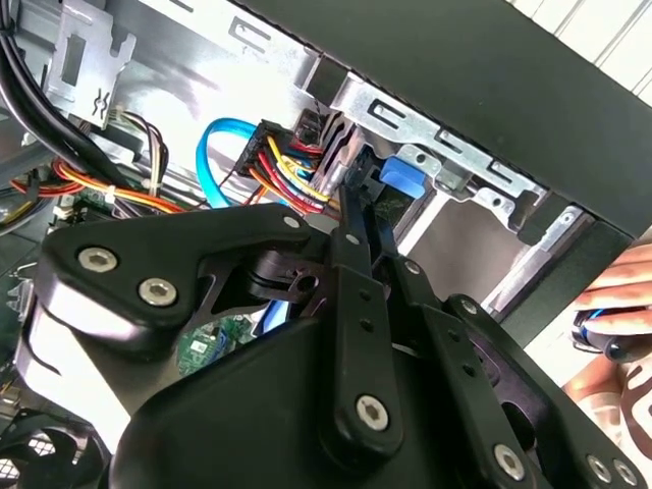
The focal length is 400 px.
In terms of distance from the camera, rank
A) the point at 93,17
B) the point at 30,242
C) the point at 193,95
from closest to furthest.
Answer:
the point at 93,17 < the point at 193,95 < the point at 30,242

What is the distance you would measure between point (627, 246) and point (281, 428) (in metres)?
0.148

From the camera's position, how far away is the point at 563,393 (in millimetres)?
96

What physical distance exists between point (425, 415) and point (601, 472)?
1.39 inches

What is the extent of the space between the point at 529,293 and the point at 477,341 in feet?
0.212

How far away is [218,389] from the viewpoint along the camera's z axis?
0.064 meters

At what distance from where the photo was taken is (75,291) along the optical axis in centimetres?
6.4

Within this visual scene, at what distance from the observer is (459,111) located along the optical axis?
0.404 feet

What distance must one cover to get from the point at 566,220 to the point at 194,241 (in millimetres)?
133

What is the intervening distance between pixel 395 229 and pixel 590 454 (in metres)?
0.102

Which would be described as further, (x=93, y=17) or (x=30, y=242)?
(x=30, y=242)

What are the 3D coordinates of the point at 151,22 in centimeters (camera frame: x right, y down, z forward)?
(-11.3, -14.3, 26.0)

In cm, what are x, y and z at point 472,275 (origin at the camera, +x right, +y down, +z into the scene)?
(7.4, 1.7, 20.2)

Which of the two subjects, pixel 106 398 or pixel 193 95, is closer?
pixel 106 398

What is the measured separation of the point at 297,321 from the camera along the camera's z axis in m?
0.087

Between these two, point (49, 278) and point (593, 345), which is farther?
point (593, 345)

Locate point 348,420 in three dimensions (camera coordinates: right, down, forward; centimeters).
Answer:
(0.4, 2.7, 6.1)

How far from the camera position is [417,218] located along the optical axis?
0.535 ft

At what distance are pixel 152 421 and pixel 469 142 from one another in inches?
4.72

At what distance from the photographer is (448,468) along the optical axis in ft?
0.225

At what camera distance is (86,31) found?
21.0 centimetres

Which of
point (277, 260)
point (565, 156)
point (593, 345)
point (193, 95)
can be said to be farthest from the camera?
point (593, 345)

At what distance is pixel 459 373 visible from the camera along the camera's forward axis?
0.081 m
